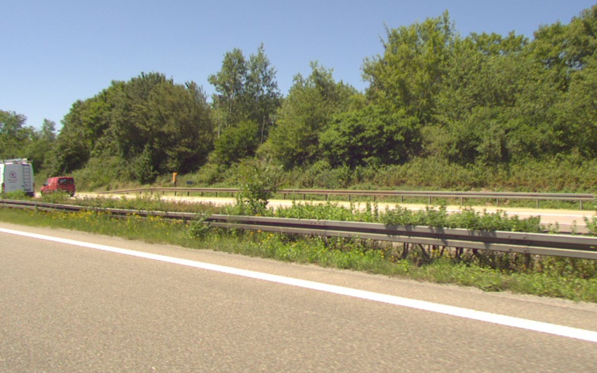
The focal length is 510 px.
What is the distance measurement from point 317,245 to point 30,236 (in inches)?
343

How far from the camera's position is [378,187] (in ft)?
118

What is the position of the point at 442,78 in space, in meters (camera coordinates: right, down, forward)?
(12.04, -8.75, 41.63)

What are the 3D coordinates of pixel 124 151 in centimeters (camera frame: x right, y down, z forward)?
(-2068, -411, 6133)

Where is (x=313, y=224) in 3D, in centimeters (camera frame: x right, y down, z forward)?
(30, 73, 1007)

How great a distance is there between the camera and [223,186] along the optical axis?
4747cm

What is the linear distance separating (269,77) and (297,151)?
57.2 feet

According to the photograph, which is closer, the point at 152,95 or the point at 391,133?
the point at 391,133

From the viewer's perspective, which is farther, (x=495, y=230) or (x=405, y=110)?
(x=405, y=110)

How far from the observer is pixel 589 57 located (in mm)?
30809

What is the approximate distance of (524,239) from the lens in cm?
728

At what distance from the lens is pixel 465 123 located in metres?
33.0

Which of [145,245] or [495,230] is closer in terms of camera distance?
[495,230]

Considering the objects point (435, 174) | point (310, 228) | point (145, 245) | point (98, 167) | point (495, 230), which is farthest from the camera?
point (98, 167)

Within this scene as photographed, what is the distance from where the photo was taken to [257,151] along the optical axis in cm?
4824

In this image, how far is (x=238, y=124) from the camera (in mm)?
55016

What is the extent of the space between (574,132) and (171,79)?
43025 millimetres

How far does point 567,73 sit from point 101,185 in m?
52.3

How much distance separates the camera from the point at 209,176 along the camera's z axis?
49.5 metres

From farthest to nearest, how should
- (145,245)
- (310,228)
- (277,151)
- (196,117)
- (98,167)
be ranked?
(98,167)
(196,117)
(277,151)
(145,245)
(310,228)

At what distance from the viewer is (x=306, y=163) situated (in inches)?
1669

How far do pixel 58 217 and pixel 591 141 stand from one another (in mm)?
26851

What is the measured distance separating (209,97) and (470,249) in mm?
51057
